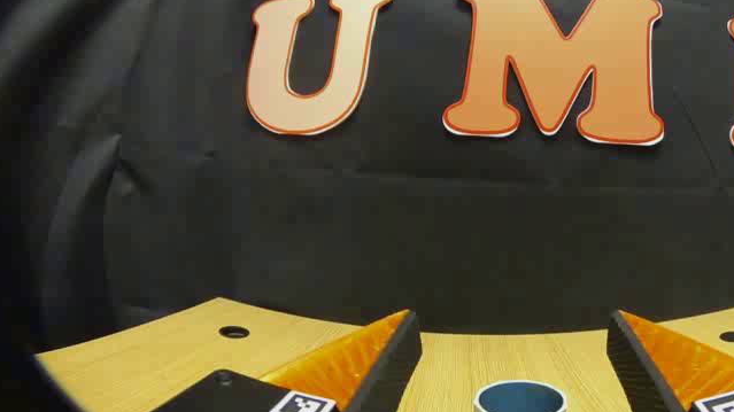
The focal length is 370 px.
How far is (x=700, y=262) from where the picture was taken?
48.3 centimetres

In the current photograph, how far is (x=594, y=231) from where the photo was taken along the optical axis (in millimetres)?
551

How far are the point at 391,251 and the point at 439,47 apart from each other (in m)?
0.435

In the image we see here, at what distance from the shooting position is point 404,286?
2.272 feet

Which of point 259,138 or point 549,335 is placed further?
point 259,138

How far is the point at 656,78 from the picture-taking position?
0.464 metres

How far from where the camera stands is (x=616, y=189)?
1.723 feet

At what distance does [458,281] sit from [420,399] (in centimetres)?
27.1

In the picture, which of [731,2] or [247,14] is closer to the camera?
[731,2]

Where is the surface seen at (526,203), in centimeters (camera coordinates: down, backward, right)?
(-0.1, -58.4, 27.0)

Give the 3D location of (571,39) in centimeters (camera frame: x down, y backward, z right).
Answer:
(-33.3, -50.4, 33.9)

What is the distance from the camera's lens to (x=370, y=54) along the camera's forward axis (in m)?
0.645

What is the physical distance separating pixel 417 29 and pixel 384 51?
3.06 inches

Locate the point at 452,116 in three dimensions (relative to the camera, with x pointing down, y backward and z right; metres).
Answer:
(-0.175, -0.602, 0.142)

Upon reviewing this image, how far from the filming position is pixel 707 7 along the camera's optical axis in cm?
38.0

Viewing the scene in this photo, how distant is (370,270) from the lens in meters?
0.711

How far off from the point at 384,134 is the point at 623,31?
1.627 feet

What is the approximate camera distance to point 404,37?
617mm

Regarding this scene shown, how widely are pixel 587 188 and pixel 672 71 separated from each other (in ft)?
1.021

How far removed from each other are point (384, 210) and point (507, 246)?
233 mm
